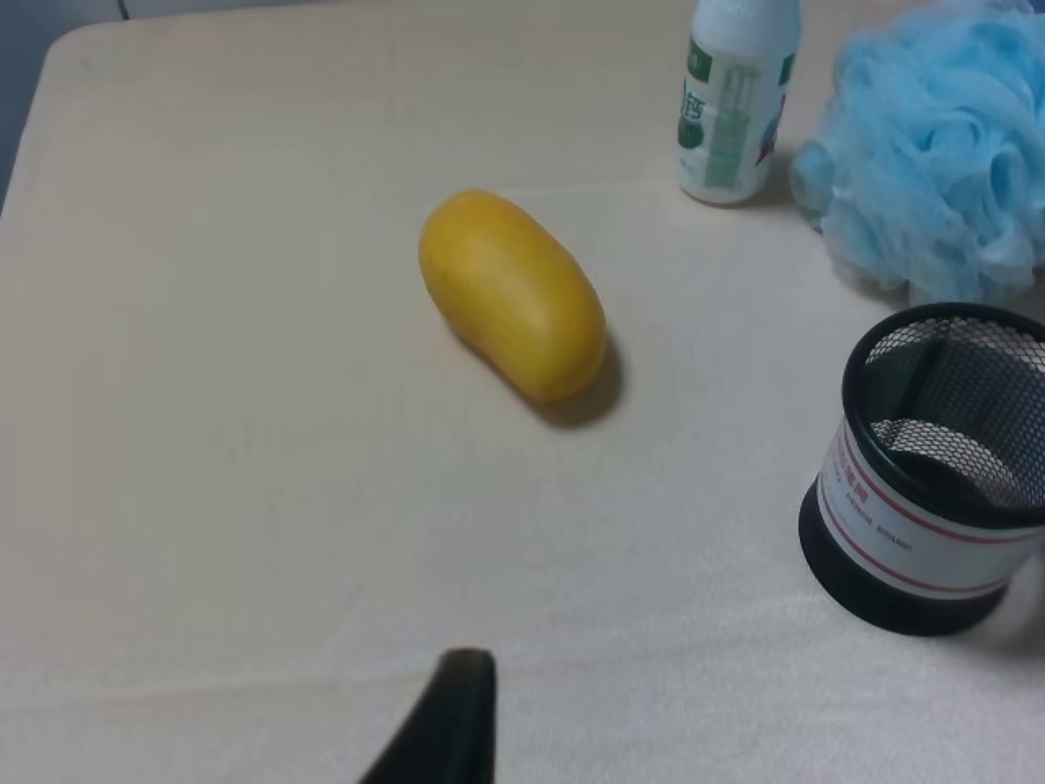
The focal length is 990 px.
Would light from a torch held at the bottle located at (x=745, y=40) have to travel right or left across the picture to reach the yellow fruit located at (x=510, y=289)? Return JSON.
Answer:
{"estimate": "left"}
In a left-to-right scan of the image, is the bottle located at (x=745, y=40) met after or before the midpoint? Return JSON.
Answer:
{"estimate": "after"}
